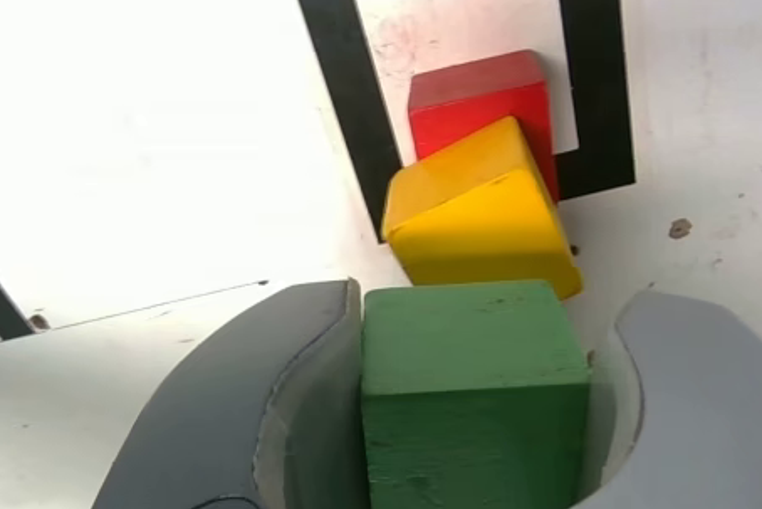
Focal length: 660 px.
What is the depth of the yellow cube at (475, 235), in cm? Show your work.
Real size ≈ 4.1 cm
Edges: (404, 268), (553, 199)
Apparent size = √((553 - 404)² + (268 - 199)²) = 164 px
Distance from the camera = focal length · real size / apparent size = 660 · 4.1 / 164 = 16.5 cm
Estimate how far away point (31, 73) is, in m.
0.233
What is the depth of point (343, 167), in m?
0.243
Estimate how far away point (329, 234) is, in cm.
26.0
